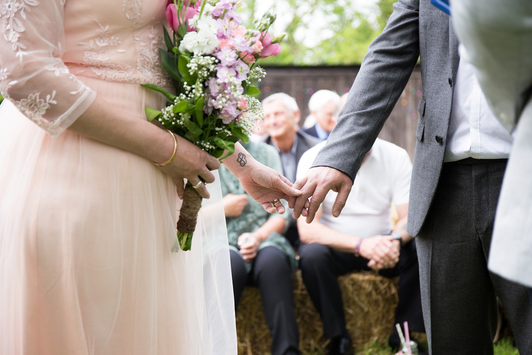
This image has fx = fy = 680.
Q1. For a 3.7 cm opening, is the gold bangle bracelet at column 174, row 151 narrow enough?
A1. no

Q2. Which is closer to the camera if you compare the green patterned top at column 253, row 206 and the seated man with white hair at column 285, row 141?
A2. the green patterned top

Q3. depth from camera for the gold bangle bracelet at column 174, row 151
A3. ~143.7 cm

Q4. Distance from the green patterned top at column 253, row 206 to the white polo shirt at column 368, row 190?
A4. ~41.2 cm

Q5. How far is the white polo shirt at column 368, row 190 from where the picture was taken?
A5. ~240.6 cm

